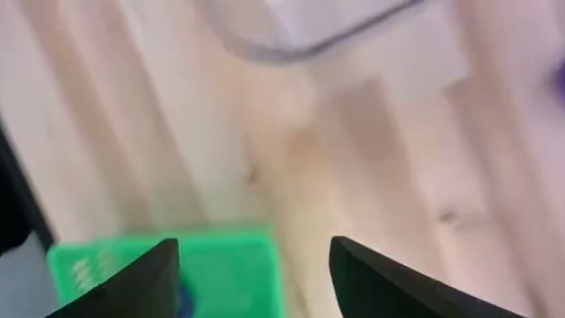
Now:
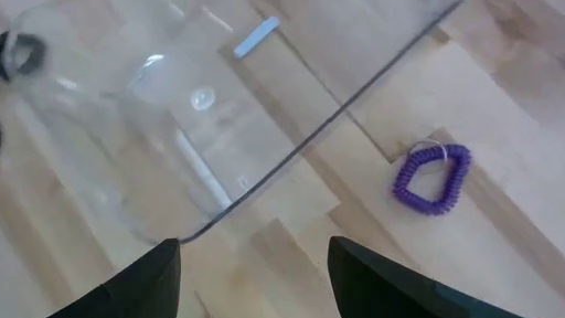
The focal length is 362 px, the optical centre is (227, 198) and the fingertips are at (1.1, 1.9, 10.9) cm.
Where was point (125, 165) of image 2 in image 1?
out of view
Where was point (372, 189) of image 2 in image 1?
[524, 66]
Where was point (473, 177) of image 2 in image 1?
out of view
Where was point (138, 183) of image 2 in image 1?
out of view
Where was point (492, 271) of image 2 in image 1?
out of view
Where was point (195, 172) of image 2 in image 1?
out of view
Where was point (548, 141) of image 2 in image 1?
out of view
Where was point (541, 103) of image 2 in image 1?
out of view
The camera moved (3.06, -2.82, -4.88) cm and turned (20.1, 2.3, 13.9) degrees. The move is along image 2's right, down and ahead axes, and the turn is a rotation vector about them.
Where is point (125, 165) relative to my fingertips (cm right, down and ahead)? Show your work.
In image 1: out of view, so can't triangulate
Depth by eye ~ 30.5 cm
Right of the camera = (x - centre x) * depth / focal length = (125 - 227) * 30.5 / 362 = -8.6 cm
Down from the camera = (y - centre y) * depth / focal length = (165 - 198) * 30.5 / 362 = -2.8 cm
From the fingertips = (right, down, depth) - fingertips = (-8.6, -2.8, 30.5) - (1.1, 1.9, 10.9) = (-9.7, -4.7, 19.6) cm
Would closing now pinch that exact spot? no
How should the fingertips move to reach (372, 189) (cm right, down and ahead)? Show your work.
In image 1: (524, 66)
Lens distortion: small
Corrected for the turn = (524, 66) rotated by (-20.1, -2.3, -13.9) degrees = (455, 142)
Parallax in x = 455 - 372 = 83 px
Pixels from centre = 455 - 227 = 228 px
Depth = (focal length * move right - pixels from centre * move ahead) / parallax = (362 * 3.06 - 228 * (-4.88)) / 83 = (1107.72 - (-1112.64)) / 83 = 2220.36 / 83 = 26.8 cm
Right of the camera = (x - centre x) * depth / focal length = (372 - 227) * 26.8 / 362 = 10.7 cm
Down from the camera = (y - centre y) * depth / focal length = (189 - 198) * 26.8 / 362 = -0.7 cm
From the fingertips = (right, down, depth) - fingertips = (10.7, -0.7, 26.8) - (1.1, 1.9, 10.9) = (9.6, -2.6, 15.9) cm
Would closing now pinch that exact spot? no
